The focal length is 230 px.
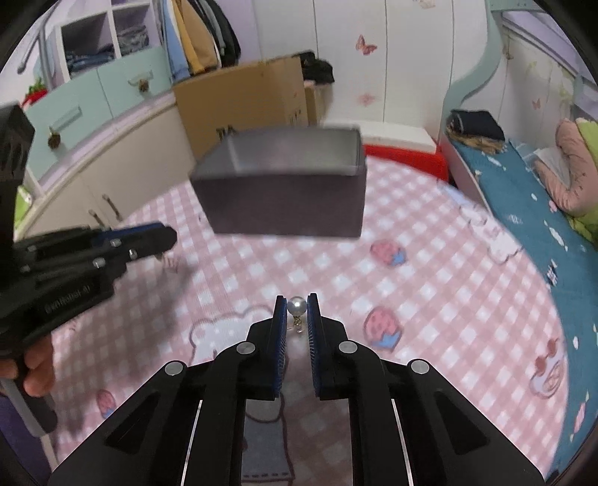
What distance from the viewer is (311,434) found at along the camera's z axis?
0.103 m

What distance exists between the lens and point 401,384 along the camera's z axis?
0.204ft

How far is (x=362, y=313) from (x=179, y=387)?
12.6 centimetres

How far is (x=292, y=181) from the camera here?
160mm

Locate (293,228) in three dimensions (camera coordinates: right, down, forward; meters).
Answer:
(-0.001, -0.017, 0.197)

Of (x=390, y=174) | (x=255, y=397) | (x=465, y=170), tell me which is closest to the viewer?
(x=255, y=397)

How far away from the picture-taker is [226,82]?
24.04 inches

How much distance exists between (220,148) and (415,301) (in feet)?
0.749

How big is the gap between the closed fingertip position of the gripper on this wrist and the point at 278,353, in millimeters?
50

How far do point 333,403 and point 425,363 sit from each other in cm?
7.6

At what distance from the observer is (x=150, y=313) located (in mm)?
169

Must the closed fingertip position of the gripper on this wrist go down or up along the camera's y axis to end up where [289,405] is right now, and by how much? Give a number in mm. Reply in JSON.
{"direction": "down", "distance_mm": 58}

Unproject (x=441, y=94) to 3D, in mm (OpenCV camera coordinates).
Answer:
(873, -922, 937)

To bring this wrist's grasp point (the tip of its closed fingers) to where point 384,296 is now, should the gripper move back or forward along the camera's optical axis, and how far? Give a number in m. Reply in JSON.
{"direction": "forward", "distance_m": 0.028}

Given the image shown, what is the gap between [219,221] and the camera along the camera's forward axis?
205 millimetres

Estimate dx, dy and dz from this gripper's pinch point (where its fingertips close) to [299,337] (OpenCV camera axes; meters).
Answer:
(0.002, 0.022, 0.017)

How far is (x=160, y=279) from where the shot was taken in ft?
0.631

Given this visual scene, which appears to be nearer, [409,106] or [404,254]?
[404,254]

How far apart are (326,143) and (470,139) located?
118.6 centimetres

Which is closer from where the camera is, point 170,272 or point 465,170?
point 170,272

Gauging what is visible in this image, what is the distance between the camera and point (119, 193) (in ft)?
1.957

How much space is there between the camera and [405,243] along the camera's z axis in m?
0.186

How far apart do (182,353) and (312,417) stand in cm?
10.1

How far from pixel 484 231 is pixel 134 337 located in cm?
34.9

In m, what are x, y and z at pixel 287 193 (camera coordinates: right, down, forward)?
(-0.006, -0.042, 0.169)

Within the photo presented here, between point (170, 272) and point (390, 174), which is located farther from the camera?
point (390, 174)

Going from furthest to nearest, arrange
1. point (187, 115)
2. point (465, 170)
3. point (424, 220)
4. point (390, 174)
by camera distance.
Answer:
point (465, 170) → point (187, 115) → point (390, 174) → point (424, 220)
